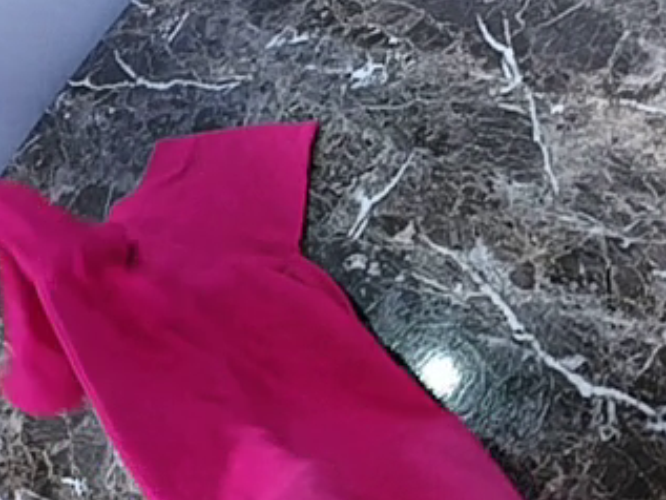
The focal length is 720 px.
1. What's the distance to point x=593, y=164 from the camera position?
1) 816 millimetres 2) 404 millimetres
2
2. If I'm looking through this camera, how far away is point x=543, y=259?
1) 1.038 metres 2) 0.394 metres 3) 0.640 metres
2
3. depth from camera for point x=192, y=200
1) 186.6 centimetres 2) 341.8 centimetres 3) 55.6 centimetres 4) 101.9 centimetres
3
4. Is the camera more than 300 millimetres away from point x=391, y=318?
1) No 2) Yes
2
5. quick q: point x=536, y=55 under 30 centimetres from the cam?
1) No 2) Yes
1
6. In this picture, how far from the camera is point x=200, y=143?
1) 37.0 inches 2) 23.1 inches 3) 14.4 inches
2
